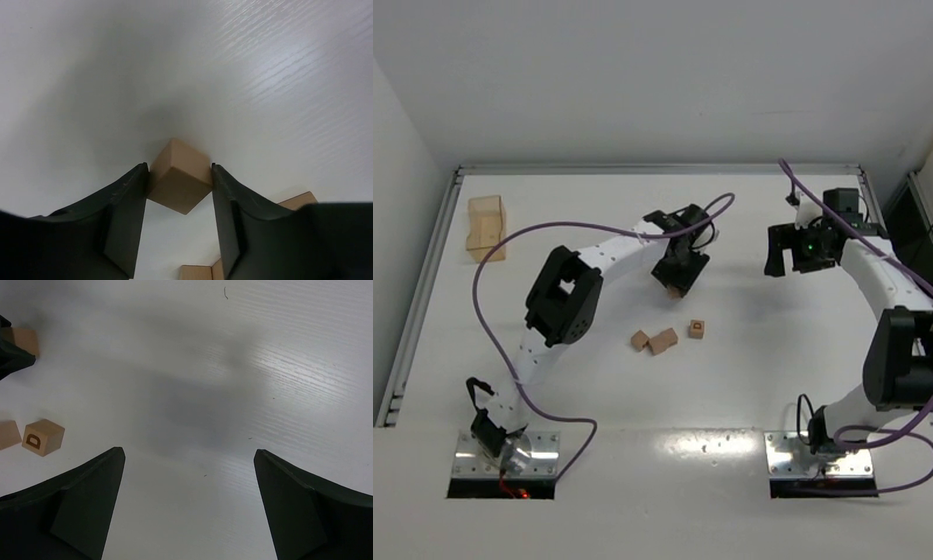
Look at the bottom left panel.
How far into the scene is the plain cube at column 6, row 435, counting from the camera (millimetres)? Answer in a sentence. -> In this image, the depth of the plain cube at column 6, row 435 is roughly 299mm.
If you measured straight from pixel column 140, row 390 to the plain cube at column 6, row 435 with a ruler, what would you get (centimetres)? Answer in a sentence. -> Taking depth into account, pixel column 140, row 390 and the plain cube at column 6, row 435 are 18.3cm apart.
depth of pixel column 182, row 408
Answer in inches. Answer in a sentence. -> In this image, the depth of pixel column 182, row 408 is roughly 10.3in.
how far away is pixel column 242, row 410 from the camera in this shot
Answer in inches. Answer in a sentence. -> The camera is separated from pixel column 242, row 410 by 9.8in.
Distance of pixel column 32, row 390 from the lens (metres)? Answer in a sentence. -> Seen from the camera, pixel column 32, row 390 lies at a depth of 0.295m.
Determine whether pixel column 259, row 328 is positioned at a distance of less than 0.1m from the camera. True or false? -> false
